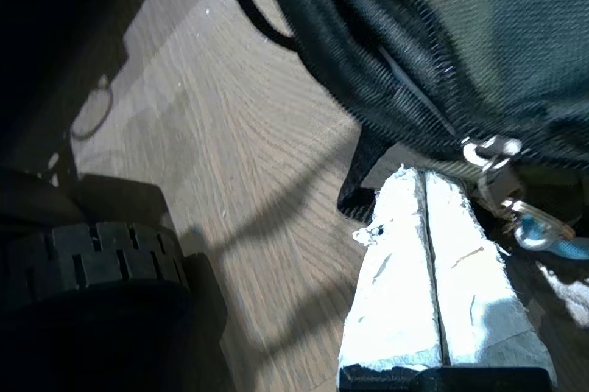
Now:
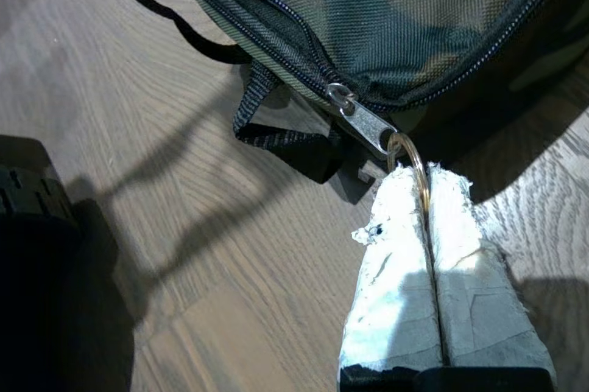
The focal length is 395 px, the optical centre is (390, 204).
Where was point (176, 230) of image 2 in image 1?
[289, 299]
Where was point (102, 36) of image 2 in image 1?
[222, 78]
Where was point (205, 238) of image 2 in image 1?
[323, 314]
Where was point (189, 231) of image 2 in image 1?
[304, 302]
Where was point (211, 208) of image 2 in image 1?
[332, 278]
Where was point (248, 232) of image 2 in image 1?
hidden
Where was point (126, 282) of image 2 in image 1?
[234, 352]
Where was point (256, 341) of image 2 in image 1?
out of view
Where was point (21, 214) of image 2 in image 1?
[136, 280]
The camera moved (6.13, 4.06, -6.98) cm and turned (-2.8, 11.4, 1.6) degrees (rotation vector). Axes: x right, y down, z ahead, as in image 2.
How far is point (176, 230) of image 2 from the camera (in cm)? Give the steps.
Match in image 1: (289, 299)
Lens distortion: small
With the camera's turn undone = (289, 299) rotated by (2.8, -11.4, -1.6) degrees = (204, 289)
Parallax in y = 289 - 230 = 59 px
Pixels from centre = 289 - 204 = 85 px
Depth = (focal length · move down - pixels from centre · move ahead) / parallax = (395 · 4.06 - 85 · (-6.98)) / 59 = (1603.7 - (-593.3)) / 59 = 2197 / 59 = 37.2 cm
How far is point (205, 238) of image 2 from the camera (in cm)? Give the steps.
Match in image 1: (323, 314)
Lens distortion: small
With the camera's turn undone = (323, 314) rotated by (2.8, -11.4, -1.6) degrees = (243, 302)
Parallax in y = 302 - 238 = 64 px
Pixels from centre = 302 - 204 = 98 px
Depth = (focal length · move down - pixels from centre · move ahead) / parallax = (395 · 4.06 - 98 · (-6.98)) / 64 = (1603.7 - (-684.04)) / 64 = 2287.74 / 64 = 35.7 cm
